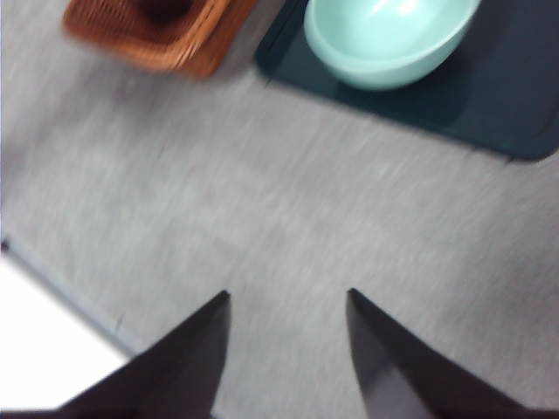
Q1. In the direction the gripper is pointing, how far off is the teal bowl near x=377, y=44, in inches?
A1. 10.2 inches

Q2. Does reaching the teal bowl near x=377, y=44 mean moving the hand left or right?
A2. right

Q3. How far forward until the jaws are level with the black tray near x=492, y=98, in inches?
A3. 7.7 inches

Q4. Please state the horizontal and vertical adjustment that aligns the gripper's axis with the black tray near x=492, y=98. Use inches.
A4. right by 5.9 inches, up by 1.7 inches

